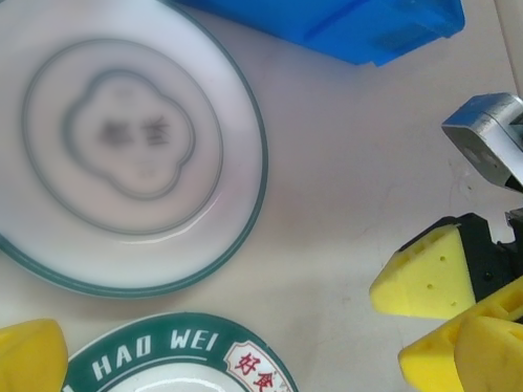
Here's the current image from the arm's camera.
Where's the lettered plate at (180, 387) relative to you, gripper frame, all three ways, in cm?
Travel 4.1 centimetres left, 12.1 centimetres down and 8.3 centimetres forward.
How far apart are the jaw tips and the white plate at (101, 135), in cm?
approx 16.8 centimetres
